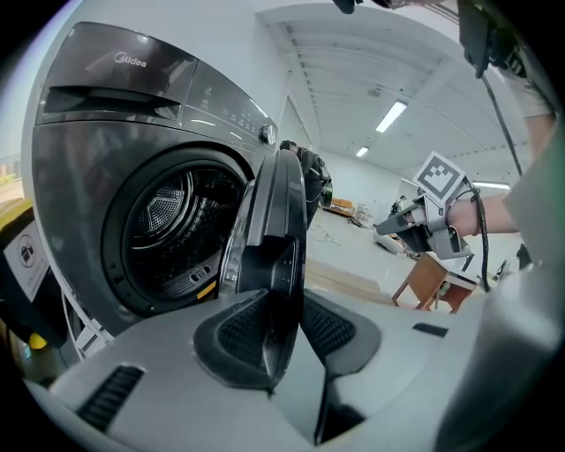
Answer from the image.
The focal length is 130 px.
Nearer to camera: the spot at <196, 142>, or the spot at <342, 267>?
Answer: It's the spot at <196, 142>.
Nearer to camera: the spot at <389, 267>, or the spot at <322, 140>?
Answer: It's the spot at <389, 267>.
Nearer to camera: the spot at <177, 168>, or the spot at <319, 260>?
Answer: It's the spot at <177, 168>.
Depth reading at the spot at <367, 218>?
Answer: Around 4.95m.
